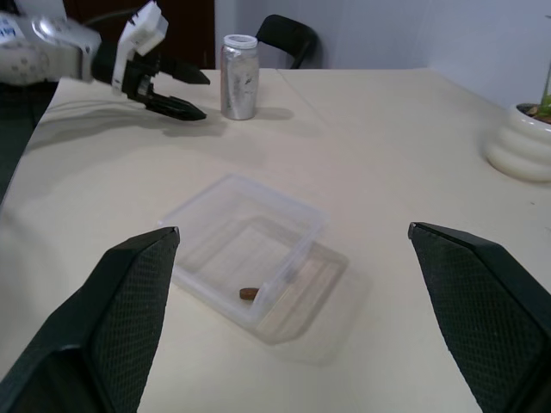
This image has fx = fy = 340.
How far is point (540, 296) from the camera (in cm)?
6.2
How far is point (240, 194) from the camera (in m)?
0.38
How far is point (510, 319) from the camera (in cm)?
6.3
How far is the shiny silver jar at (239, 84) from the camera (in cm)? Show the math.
Physical span ≈ 11.7 cm
Edge pixels: (239, 35), (239, 119)
Span in the image = 119 - 35 = 84 px
Depth = focal length * physical span / span in the image = 340 * 11.7 / 84 = 47.4 cm
